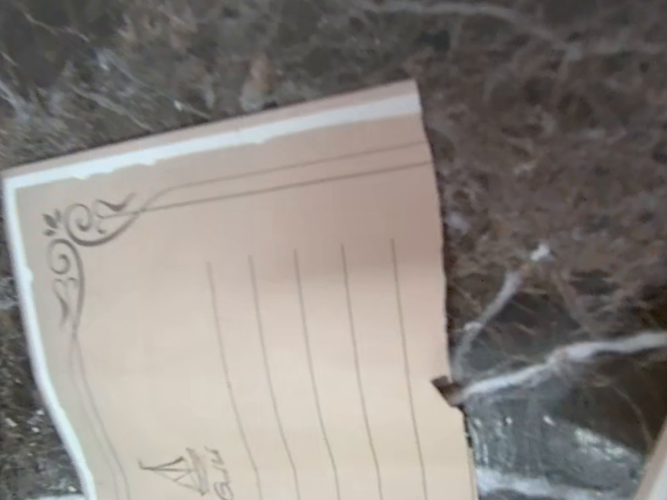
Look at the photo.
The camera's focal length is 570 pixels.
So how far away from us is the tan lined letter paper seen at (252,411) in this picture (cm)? 15.9 centimeters
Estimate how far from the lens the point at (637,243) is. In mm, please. 132 millimeters
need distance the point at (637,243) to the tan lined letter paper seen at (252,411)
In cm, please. 10.2 centimeters
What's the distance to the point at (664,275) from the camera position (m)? 0.132 meters
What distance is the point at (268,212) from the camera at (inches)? 5.7 inches
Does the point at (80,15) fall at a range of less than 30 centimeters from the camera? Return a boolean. true
